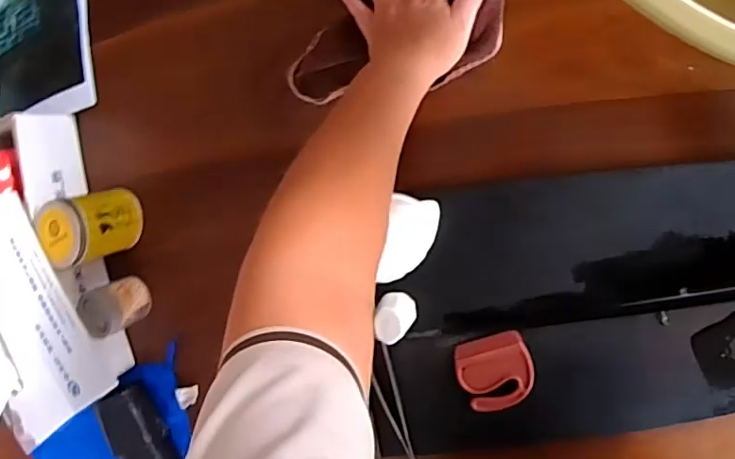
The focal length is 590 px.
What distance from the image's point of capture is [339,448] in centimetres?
24.6

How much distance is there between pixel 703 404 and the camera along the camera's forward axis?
483 millimetres

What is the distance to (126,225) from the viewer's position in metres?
0.59

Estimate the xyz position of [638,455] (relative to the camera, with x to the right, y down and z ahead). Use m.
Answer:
(0.280, 0.246, 0.542)

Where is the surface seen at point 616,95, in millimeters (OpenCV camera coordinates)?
(234, -131, 511)

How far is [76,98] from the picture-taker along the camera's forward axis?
0.62 metres

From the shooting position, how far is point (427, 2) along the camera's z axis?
47.8cm

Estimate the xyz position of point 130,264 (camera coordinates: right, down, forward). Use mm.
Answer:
(-279, 39, 640)

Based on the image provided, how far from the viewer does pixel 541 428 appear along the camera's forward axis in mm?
535

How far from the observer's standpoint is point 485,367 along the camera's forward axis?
0.51 m

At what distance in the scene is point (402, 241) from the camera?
0.49m

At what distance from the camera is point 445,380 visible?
1.725 ft
